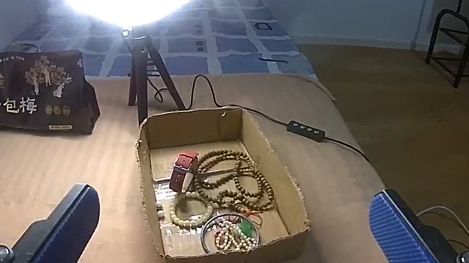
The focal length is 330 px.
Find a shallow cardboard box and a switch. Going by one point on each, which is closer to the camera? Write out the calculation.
Shallow cardboard box: pixel (284, 178), depth ≈ 40.6 cm
Switch: pixel (306, 130), depth ≈ 57.3 cm
Compare the depths: 40.6 < 57.3
Closer to the camera: shallow cardboard box
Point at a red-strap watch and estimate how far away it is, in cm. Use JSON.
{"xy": [186, 171], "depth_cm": 40.6}
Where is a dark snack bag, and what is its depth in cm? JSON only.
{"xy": [37, 99], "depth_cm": 51.9}
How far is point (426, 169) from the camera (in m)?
0.991
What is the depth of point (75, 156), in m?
0.491
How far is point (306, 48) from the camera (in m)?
1.896
